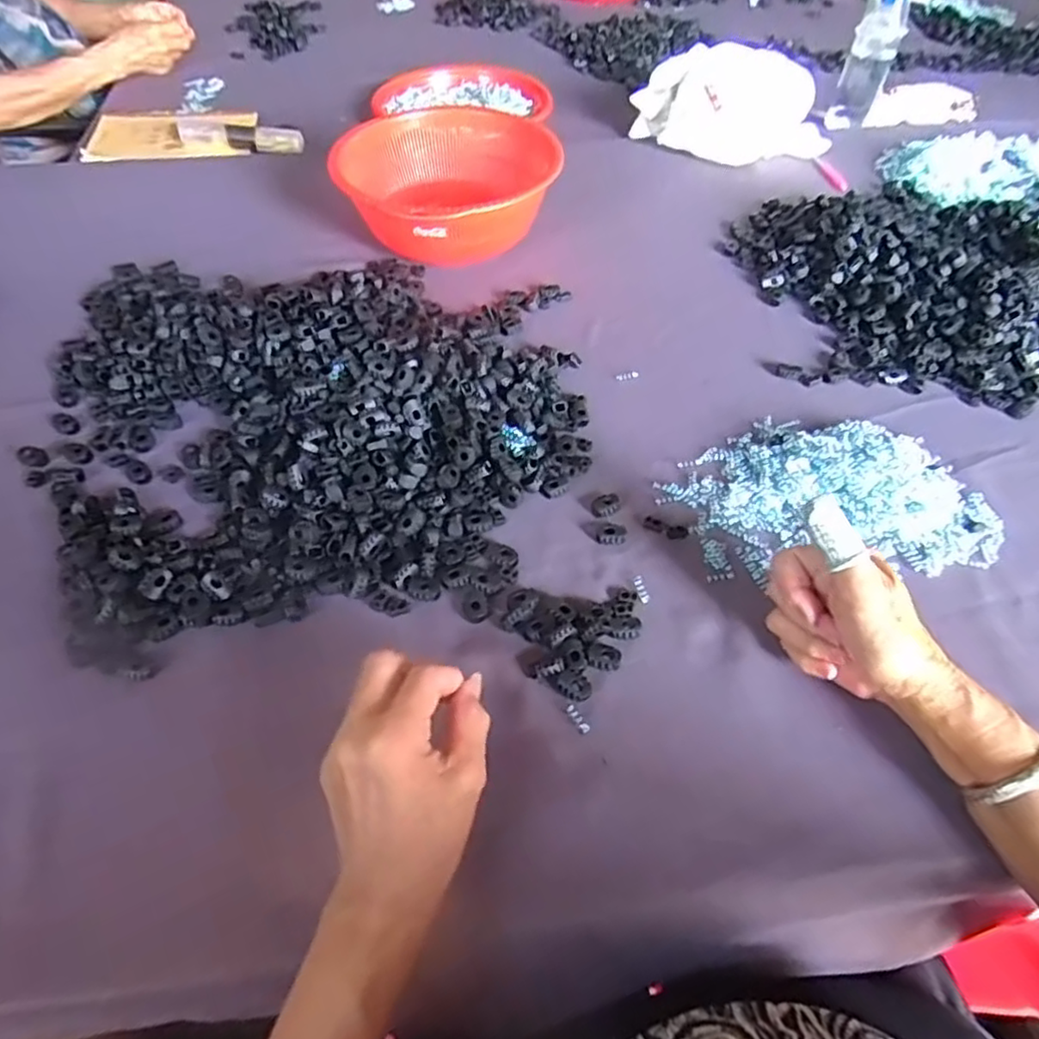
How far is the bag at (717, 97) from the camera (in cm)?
86.6
